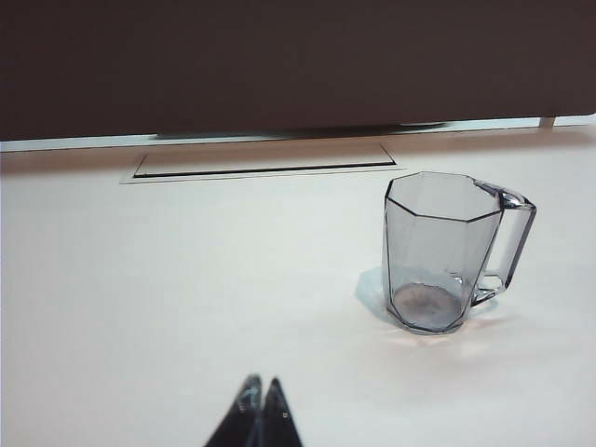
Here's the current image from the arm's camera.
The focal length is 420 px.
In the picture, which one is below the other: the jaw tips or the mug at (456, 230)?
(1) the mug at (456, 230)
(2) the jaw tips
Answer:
(2) the jaw tips
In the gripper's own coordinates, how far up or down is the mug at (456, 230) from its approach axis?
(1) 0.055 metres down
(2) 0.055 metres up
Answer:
(1) 0.055 metres down
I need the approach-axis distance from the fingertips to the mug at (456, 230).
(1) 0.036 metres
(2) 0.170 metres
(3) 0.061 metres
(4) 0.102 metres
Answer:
(2) 0.170 metres
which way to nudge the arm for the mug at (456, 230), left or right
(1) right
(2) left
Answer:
(1) right
